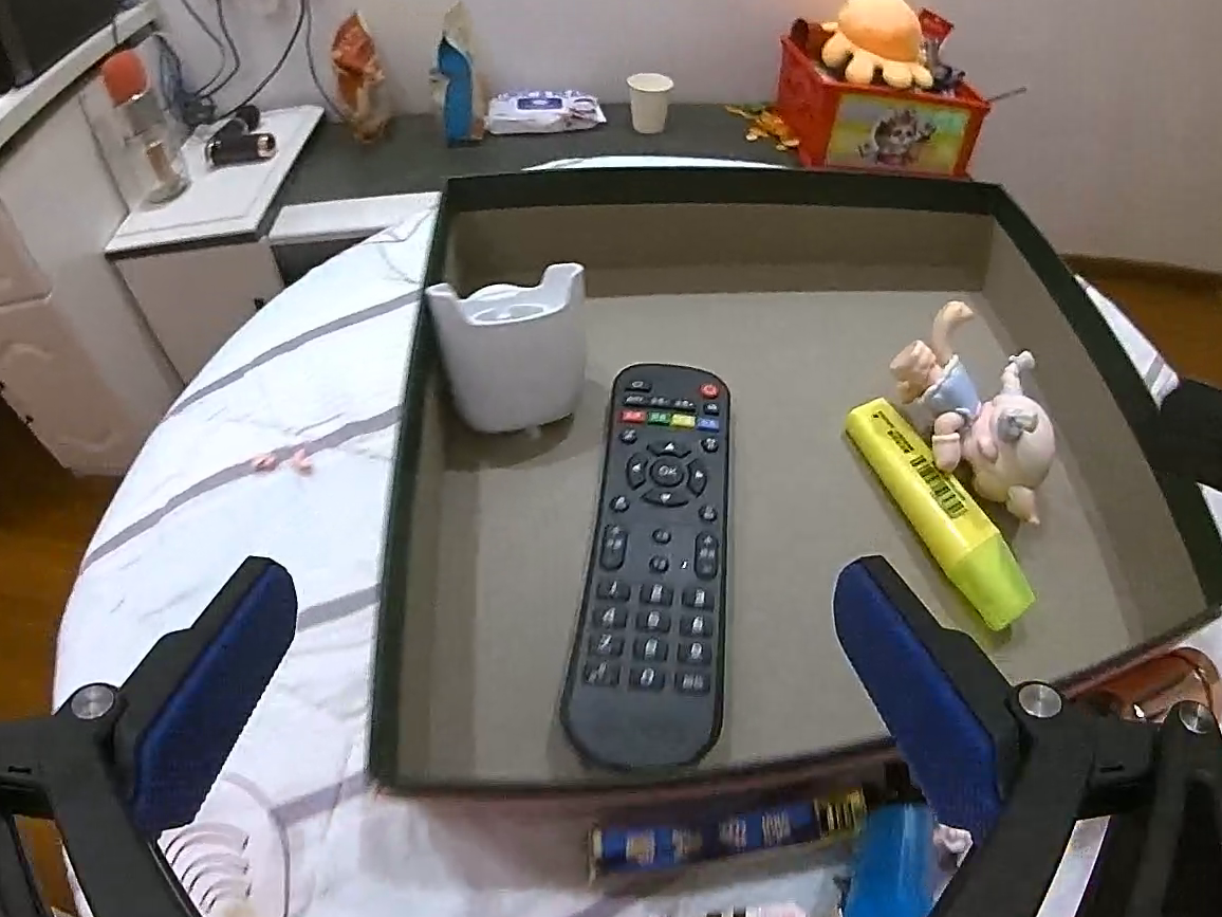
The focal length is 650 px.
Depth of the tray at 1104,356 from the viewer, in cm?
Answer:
20.3cm
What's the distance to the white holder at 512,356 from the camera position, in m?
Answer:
0.218m
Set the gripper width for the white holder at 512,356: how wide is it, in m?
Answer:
0.050m
